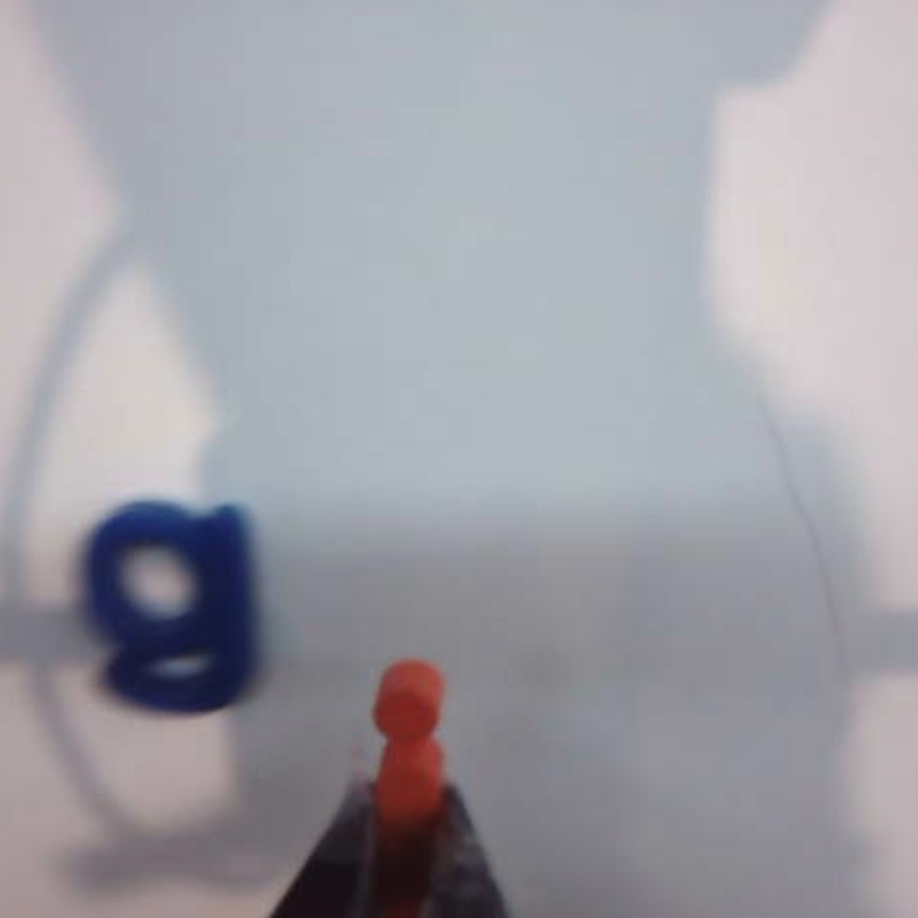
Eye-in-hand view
Confirm or deny: the dark blue looped letter is wider than 5 centimetres. (Y/N)
N.
What distance separates the dark blue looped letter from the camera? Roughly is fine. Say it as you would aloud.
Thirteen centimetres.
